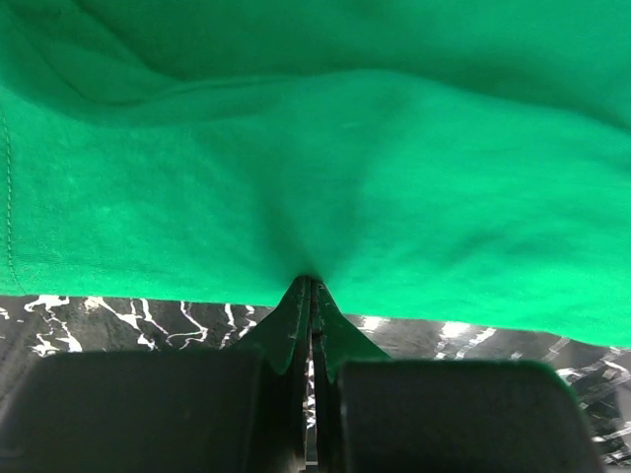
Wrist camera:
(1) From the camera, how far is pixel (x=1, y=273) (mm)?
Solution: Roughly 122 millimeters from the viewpoint.
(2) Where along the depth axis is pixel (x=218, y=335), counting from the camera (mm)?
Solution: Maybe 199 millimeters.
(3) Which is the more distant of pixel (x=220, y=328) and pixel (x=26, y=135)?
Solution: Pixel (x=220, y=328) is the more distant one.
